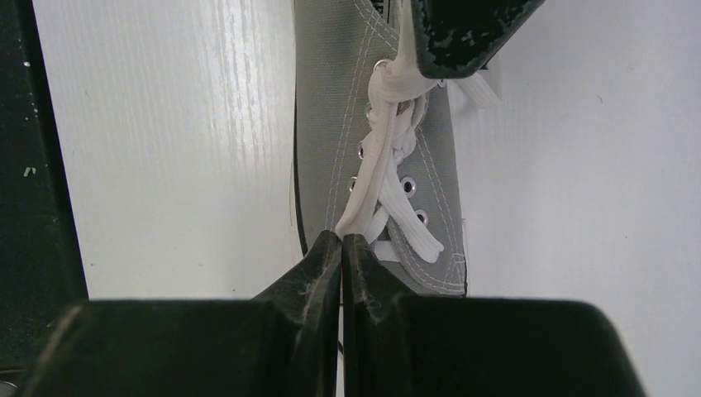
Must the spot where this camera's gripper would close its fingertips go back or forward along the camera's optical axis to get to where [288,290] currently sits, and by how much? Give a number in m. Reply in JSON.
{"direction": "back", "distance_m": 0.063}

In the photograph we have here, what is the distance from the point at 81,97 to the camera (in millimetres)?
194

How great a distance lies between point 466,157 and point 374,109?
8.5cm

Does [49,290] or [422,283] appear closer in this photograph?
[422,283]

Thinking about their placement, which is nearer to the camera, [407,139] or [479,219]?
[407,139]

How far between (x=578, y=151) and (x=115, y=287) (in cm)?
28.0

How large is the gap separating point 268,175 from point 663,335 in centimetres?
25.8

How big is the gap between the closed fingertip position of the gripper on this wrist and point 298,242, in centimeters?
6.4

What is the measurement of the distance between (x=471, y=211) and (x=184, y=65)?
0.586ft

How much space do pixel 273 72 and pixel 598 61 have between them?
0.582 ft

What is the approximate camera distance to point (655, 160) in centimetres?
20.1

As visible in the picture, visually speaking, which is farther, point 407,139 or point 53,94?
point 53,94

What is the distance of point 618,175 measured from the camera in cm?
20.2

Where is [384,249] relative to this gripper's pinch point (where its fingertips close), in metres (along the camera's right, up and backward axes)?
(0.019, -0.005, -0.007)

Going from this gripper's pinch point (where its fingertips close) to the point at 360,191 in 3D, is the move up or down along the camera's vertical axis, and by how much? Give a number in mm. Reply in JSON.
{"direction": "up", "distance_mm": 20}

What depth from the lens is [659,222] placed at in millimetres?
206

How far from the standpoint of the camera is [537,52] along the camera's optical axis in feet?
0.629

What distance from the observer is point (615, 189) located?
203 millimetres

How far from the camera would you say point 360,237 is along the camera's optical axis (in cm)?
13.7

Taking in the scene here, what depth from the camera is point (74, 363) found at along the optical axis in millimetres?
30

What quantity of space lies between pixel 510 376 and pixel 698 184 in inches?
10.11

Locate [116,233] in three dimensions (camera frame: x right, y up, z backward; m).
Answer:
(-0.135, -0.021, -0.205)

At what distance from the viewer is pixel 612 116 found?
0.646 ft

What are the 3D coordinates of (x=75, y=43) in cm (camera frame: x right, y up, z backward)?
(-14.6, 8.3, -19.0)

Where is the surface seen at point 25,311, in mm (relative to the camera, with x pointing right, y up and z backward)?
(-193, -68, -211)
